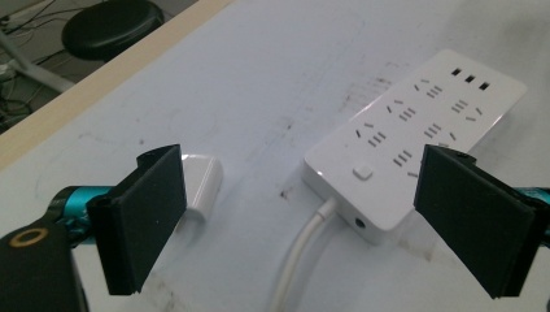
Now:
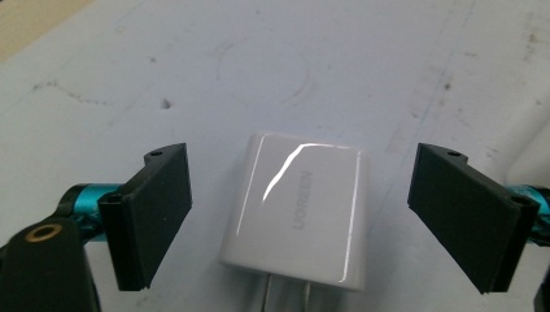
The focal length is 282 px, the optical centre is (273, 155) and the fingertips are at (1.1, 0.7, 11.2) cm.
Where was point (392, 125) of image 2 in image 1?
[252, 148]
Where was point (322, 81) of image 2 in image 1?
[222, 127]
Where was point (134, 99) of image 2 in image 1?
[126, 140]
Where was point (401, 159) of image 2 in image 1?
[252, 165]
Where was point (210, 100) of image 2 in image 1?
[163, 139]
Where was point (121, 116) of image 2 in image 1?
[119, 148]
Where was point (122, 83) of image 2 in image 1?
[121, 132]
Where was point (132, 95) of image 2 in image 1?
[126, 138]
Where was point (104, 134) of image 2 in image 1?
[110, 157]
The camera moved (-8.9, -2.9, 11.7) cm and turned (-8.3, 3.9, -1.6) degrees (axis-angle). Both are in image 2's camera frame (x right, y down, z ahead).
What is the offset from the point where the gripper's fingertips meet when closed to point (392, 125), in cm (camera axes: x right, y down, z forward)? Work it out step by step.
In image 1: (252, 148)
Lens distortion: small
Without the rotation = (252, 148) rotated by (8.3, -3.9, 1.6) degrees = (233, 106)
Disparity in x = 233 - 392 = -159 px
Pixels from centre = 233 - 273 = -40 px
Depth = (focal length · move right - pixels from centre · move ahead) / disparity = (282 · (-8.9) - (-40) · 11.7) / (-159) = (-2509.8 - (-468)) / (-159) = -2041.8 / (-159) = 12.8 cm
Right of the camera = (x - centre x) · depth / focal length = (392 - 273) · 12.8 / 282 = 5.4 cm
Down from the camera = (y - centre y) · depth / focal length = (125 - 155) · 12.8 / 282 = -1.4 cm
From the fingertips = (right, down, depth) - fingertips = (5.4, -1.4, 12.8) - (1.1, 0.7, 11.2) = (4.3, -2.1, 1.6) cm
Would closing now pinch that exact spot? no
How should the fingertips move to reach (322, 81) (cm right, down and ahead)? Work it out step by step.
In image 1: (222, 127)
Lens distortion: small
Without the rotation = (222, 127) rotated by (8.3, -3.9, 1.6) degrees = (202, 82)
Disparity in x = 202 - 322 = -120 px
Pixels from centre = 202 - 273 = -71 px
Depth = (focal length · move right - pixels from centre · move ahead) / disparity = (282 · (-8.9) - (-71) · 11.7) / (-120) = (-2509.8 - (-830.7)) / (-120) = -1679.1 / (-120) = 14.0 cm
Right of the camera = (x - centre x) · depth / focal length = (322 - 273) · 14.0 / 282 = 2.4 cm
Down from the camera = (y - centre y) · depth / focal length = (81 - 155) · 14.0 / 282 = -3.7 cm
From the fingertips = (right, down, depth) - fingertips = (2.4, -3.7, 14.0) - (1.1, 0.7, 11.2) = (1.3, -4.4, 2.8) cm
Would closing now pinch that exact spot? no
